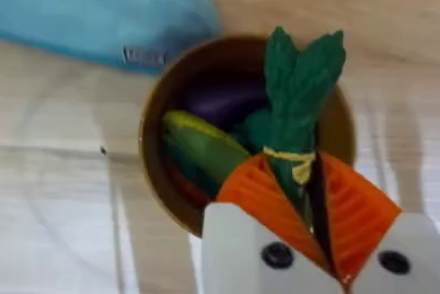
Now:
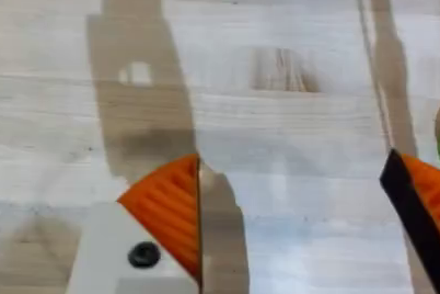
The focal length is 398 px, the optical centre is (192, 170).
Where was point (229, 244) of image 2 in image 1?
out of view
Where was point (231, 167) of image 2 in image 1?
out of view
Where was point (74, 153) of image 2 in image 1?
out of view
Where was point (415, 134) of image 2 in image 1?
out of view
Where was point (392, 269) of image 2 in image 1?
out of view
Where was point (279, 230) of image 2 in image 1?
out of view
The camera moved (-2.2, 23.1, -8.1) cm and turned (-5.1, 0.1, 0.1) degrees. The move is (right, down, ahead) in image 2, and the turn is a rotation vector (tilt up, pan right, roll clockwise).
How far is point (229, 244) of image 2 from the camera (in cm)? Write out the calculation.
In image 1: out of view, so can't triangulate
Depth by eye ~ 47.0 cm
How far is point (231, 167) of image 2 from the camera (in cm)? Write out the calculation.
In image 1: out of view, so can't triangulate
Depth by eye ~ 45.7 cm
